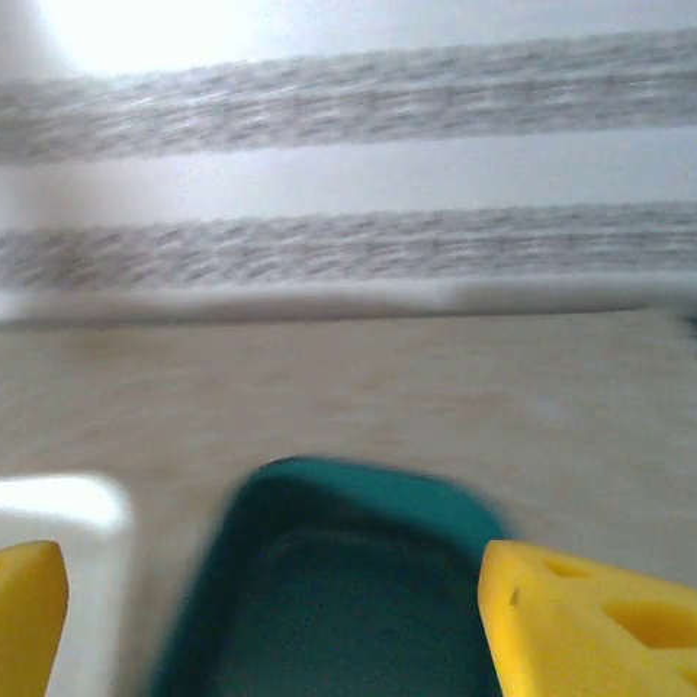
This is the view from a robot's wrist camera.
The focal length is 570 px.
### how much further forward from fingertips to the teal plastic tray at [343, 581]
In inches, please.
Around 7.4 in

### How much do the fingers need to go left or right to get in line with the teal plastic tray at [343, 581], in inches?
Right by 1.8 in

